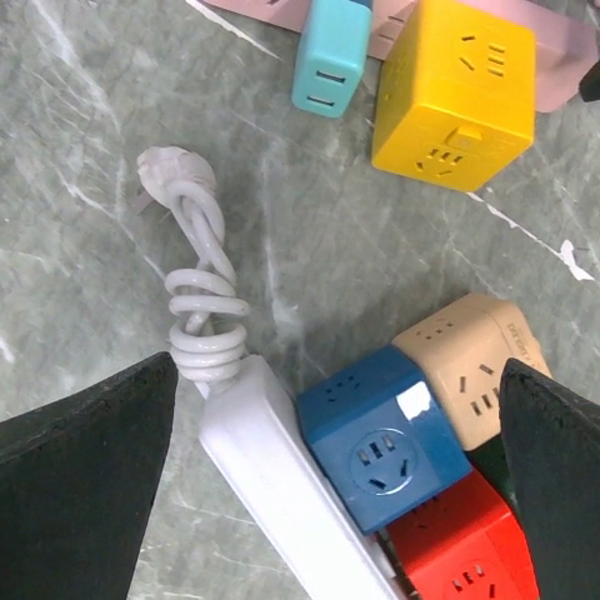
quick one: does the pink power strip @ (565, 36) move right or left to get to the white power strip @ (336, 561)?
left
I'm trying to figure out the layout here. Is the pink power strip @ (565, 36) on the left or the right of the teal plug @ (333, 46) in the photo?
right
